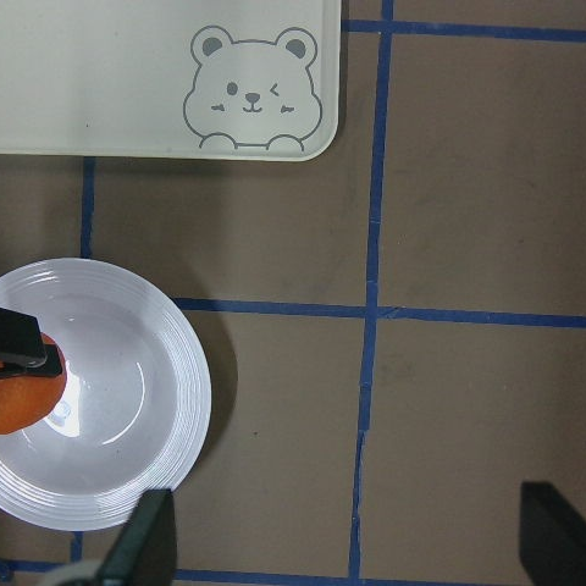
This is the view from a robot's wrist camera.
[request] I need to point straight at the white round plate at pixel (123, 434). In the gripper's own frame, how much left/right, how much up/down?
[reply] left 6.5 inches, down 3.9 inches
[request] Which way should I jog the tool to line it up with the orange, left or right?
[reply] left
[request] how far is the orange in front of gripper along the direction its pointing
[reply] 7.8 inches
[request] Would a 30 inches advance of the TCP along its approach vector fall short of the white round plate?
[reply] no
